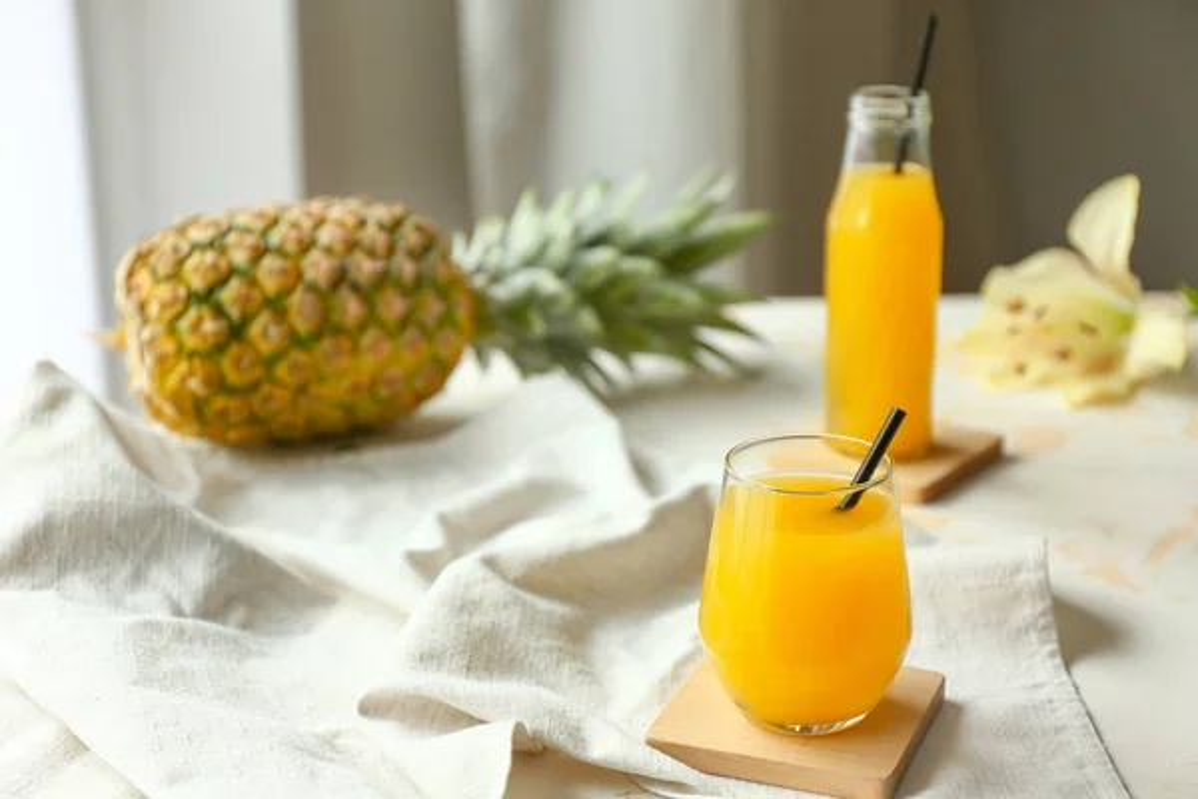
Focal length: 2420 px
Looking at the glass of pineapple juice near (803, 584) and the whole pineapple near (408, 304), the one further back is the whole pineapple.
Between the white flower near (1079, 310) and the surface at (122, 80), the nearer to the camera turns out to be the white flower near (1079, 310).
Measured from the camera, the glass bottle of juice near (881, 270) is 1.18 meters away.
Of the surface at (538, 394) and the surface at (1157, 562), the one nearer the lens is the surface at (1157, 562).
Taking depth into account, the white flower near (1079, 310) and the pineapple crown leaves near (605, 276) are 0.25 meters apart.
